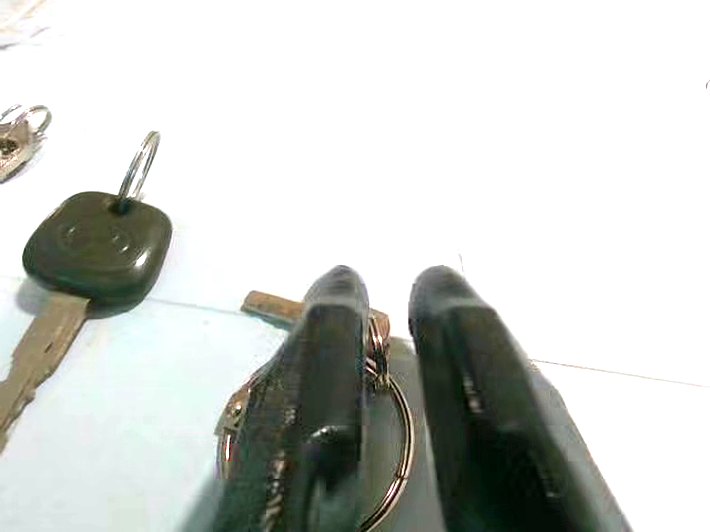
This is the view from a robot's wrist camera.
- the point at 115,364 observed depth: 4.2 inches
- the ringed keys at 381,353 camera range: 4.3 inches
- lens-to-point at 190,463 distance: 3.6 inches
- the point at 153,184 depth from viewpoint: 5.5 inches
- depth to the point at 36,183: 5.1 inches
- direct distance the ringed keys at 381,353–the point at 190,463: 1.9 inches
